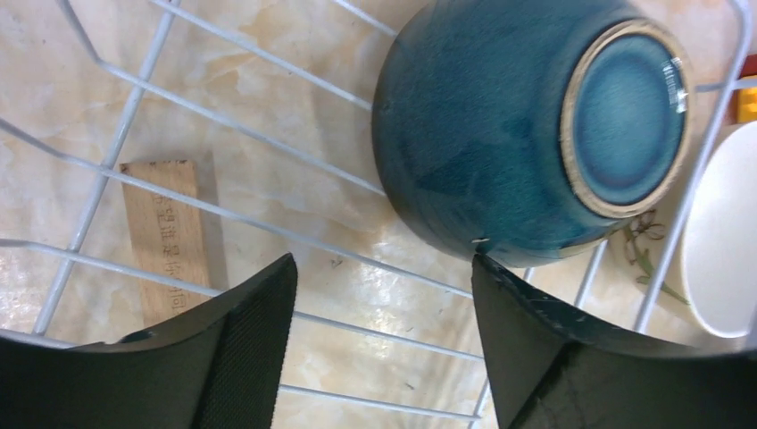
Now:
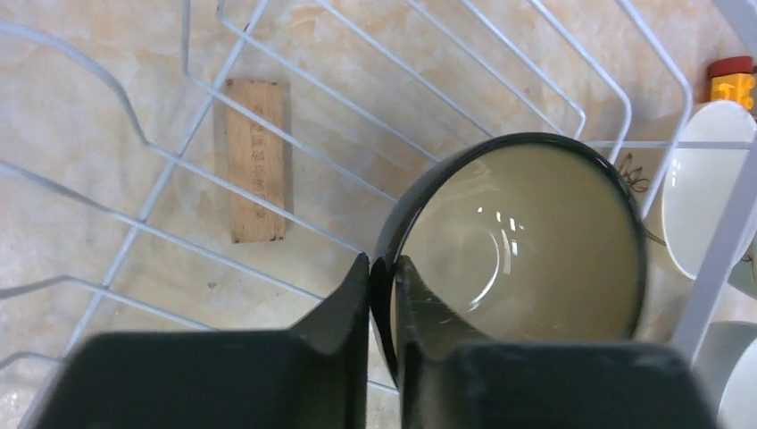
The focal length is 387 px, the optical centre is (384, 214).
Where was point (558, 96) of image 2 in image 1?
hidden
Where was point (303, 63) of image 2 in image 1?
[227, 125]
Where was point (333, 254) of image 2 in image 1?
hidden
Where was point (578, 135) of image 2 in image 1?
hidden
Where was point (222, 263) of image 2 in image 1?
hidden
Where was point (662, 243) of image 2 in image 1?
[684, 302]
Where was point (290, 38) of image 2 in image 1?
[206, 97]
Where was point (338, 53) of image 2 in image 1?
[270, 106]
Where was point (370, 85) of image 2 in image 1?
[314, 139]
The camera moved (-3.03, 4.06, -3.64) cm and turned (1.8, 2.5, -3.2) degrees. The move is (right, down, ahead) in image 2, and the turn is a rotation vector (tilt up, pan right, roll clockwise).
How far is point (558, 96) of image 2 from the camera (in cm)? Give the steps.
In image 1: hidden, so can't triangulate
Estimated depth ≈ 26.8 cm
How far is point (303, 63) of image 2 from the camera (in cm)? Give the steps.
In image 1: (227, 125)
Lens distortion: small
With the camera's turn undone = (227, 125) rotated by (-1.8, -2.5, 3.2) degrees = (213, 127)
Parallax in x = 213 - 303 = -90 px
Pixels from centre = 213 - 384 = -171 px
Depth = (focal length * move right - pixels from centre * move ahead) / parallax = (387 * (-3.03) - (-171) * (-3.64)) / (-90) = (-1172.61 - 622.44) / (-90) = -1795.05 / (-90) = 19.9 cm
